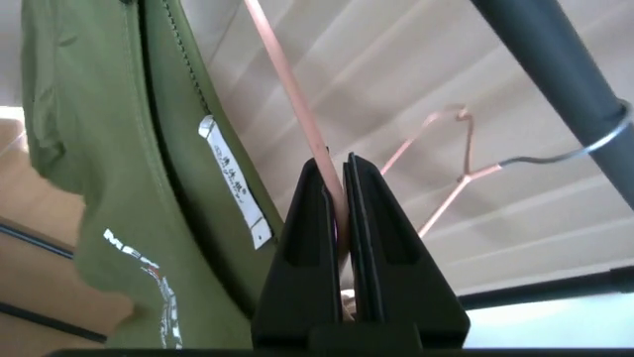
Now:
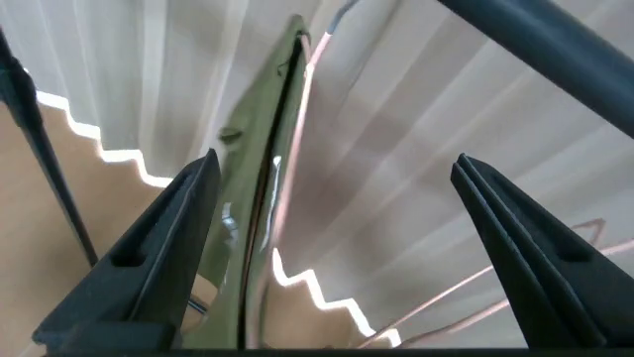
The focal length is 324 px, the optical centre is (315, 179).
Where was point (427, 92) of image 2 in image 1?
[321, 15]
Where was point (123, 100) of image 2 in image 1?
out of view
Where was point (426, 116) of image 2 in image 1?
[319, 43]
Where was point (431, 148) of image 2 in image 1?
[324, 78]
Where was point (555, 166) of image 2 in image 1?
[432, 101]
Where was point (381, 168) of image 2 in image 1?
[274, 98]
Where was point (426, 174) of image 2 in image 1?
[318, 106]
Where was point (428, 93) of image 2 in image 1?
[322, 16]
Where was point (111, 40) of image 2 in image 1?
out of view
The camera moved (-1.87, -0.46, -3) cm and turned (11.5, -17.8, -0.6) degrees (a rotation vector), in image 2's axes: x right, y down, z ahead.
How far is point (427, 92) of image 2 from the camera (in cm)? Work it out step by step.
In image 1: (321, 15)
Lens distortion: small
Without the rotation = (321, 15) rotated by (-11.5, 17.8, 0.6) degrees = (423, 85)
Disparity in y = 85 - 92 = -7 px, too small to triangulate
Depth by eye: about 53.9 cm
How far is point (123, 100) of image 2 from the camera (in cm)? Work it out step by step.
In image 1: out of view, so can't triangulate
Depth by eye: about 83.9 cm
